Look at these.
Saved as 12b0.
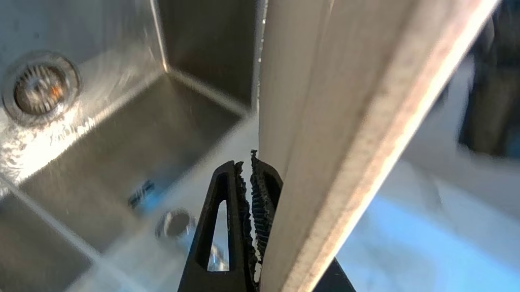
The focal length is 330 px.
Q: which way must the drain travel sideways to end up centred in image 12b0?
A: right
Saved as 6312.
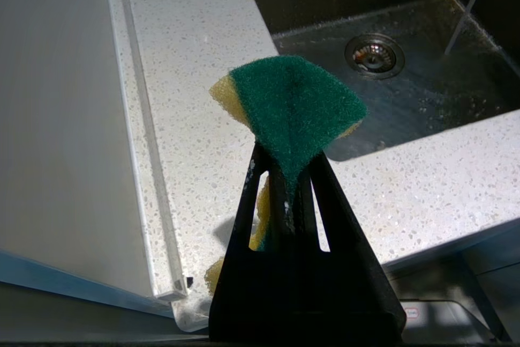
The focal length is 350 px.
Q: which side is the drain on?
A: right
